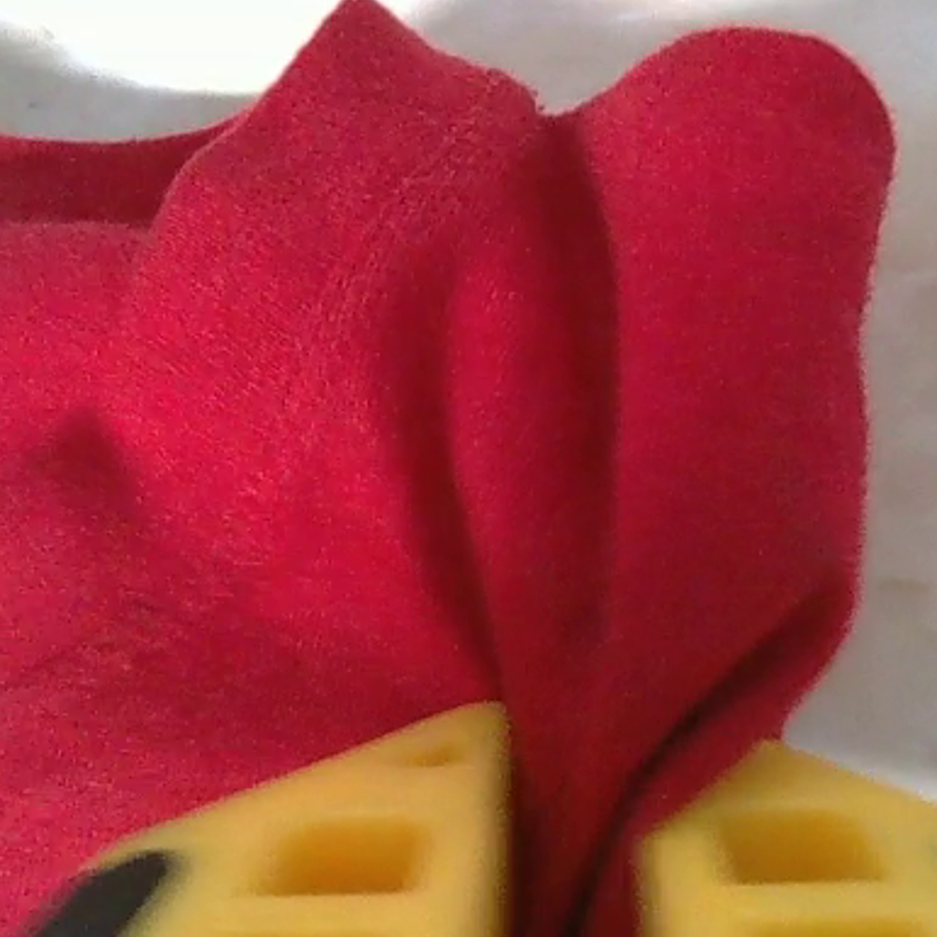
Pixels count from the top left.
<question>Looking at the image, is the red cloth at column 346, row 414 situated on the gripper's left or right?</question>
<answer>The answer is left.</answer>
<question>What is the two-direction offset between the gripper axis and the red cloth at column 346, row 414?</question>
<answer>Move 2.1 cm left and 3.1 cm up.</answer>
